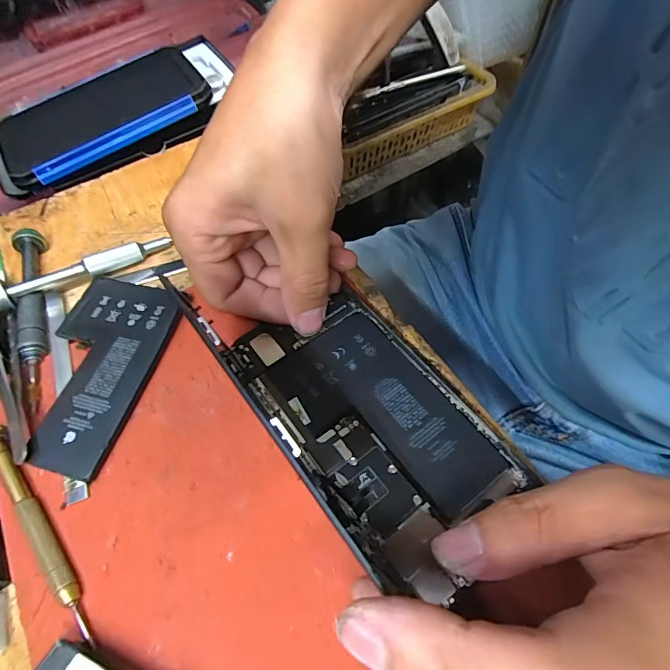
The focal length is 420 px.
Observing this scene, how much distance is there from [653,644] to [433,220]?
1.392ft

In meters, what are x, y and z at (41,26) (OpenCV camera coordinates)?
(-0.322, -0.338, 0.468)

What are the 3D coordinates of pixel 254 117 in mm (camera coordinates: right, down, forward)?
(-32, -88, 171)

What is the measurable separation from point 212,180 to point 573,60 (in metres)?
0.19

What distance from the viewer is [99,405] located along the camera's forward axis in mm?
206

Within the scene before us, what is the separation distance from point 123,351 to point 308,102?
0.499 feet

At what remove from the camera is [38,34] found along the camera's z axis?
1.512 feet

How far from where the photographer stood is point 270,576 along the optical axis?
0.566ft

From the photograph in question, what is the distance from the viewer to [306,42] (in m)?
0.17

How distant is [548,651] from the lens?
0.265 ft

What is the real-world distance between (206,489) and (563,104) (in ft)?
0.89

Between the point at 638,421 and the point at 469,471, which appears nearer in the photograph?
the point at 469,471

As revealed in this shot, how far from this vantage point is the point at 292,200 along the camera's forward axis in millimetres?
179

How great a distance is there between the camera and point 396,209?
2.927ft

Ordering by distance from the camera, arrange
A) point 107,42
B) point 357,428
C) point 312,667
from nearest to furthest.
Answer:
point 312,667 < point 357,428 < point 107,42

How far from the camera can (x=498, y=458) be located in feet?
0.62

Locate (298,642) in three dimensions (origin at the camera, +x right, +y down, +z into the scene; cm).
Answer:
(-1.4, 11.9, 15.9)

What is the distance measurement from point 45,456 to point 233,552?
0.323ft

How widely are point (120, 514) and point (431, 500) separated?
138 millimetres

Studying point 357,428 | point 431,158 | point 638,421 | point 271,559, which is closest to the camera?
point 271,559

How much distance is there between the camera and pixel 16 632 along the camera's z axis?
169mm

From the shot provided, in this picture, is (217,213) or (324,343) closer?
(217,213)

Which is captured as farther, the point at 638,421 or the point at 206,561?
the point at 638,421
